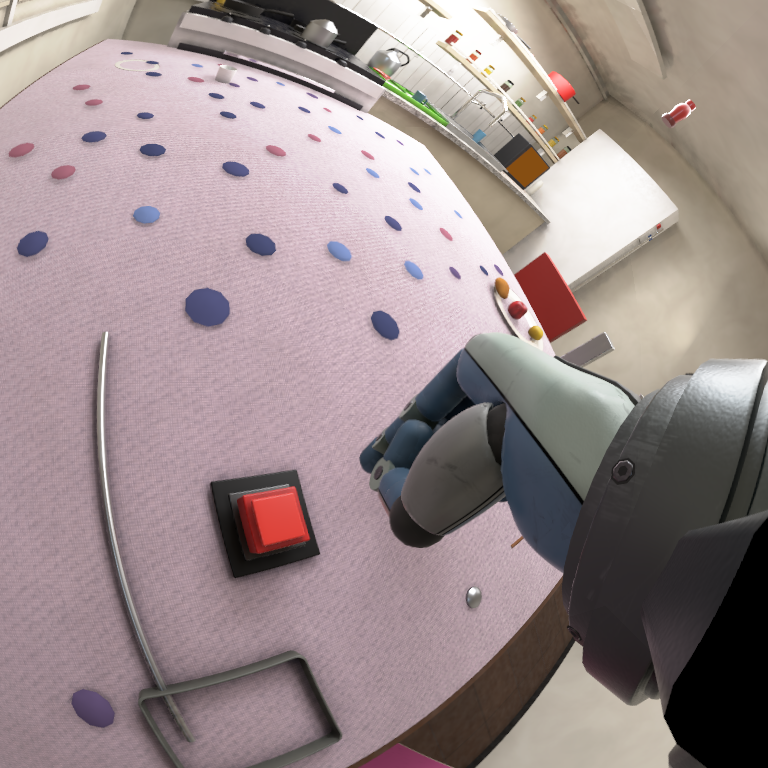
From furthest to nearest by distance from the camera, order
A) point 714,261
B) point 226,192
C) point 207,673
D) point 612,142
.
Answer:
point 612,142, point 714,261, point 226,192, point 207,673

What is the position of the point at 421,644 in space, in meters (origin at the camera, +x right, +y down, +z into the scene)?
(0.050, 0.345, 0.337)

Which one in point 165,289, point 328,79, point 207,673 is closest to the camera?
point 207,673

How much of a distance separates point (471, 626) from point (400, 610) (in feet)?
0.483

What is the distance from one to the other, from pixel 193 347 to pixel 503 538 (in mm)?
575

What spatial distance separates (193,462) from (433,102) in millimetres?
3428

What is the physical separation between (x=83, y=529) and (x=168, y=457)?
0.120 meters

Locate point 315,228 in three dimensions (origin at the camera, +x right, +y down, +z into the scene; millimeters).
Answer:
(-133, -302, 579)

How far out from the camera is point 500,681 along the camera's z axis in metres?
1.154

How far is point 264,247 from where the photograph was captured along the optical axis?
0.469 meters

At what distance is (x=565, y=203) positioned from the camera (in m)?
2.626

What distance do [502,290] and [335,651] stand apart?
1.016 m

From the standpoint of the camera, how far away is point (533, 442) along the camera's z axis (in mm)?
59

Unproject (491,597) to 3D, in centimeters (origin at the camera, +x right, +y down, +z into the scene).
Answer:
(17.8, 35.3, 44.2)

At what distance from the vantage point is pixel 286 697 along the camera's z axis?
0.219 m

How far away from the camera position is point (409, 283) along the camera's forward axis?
690mm

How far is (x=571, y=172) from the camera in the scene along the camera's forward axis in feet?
8.226

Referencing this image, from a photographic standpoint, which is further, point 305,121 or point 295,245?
point 305,121

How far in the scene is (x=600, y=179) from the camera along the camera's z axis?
2.290 m

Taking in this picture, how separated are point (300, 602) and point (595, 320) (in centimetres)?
351.4

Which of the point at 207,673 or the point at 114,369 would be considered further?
the point at 114,369

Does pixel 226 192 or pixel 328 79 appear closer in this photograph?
pixel 226 192

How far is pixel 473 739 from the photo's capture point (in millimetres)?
888
